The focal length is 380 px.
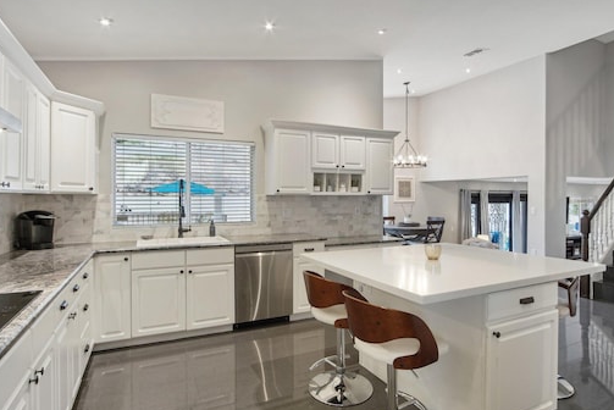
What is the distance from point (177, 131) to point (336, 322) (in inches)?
118

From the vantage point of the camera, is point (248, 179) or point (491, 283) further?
point (248, 179)

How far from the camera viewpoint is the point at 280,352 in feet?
11.4

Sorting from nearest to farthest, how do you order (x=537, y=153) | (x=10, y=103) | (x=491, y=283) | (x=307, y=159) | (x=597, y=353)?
(x=491, y=283) < (x=10, y=103) < (x=597, y=353) < (x=307, y=159) < (x=537, y=153)

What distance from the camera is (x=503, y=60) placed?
6198mm

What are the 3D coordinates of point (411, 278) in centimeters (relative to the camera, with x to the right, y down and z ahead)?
(57, 40, 208)

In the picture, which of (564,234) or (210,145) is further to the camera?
(564,234)

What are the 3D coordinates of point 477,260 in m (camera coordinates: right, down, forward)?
(1.21, 0.39, 2.67)

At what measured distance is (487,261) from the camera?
2.62 m

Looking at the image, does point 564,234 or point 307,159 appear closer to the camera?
point 307,159

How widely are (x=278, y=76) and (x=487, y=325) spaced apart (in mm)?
3882

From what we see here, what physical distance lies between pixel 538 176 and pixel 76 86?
21.9ft

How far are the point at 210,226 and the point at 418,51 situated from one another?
148 inches

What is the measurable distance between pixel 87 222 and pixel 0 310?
8.36 feet

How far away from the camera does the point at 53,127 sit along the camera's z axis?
134 inches

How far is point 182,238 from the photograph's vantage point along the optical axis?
4.31 meters

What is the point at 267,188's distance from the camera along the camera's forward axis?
474 cm

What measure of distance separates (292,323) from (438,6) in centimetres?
370

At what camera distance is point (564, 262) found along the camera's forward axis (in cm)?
245

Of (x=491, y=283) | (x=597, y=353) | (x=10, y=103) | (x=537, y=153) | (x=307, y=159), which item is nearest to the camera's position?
(x=491, y=283)

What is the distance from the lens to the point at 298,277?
14.1 ft

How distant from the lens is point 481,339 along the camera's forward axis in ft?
6.69

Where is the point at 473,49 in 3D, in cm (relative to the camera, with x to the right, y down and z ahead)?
(242, -227, 545)
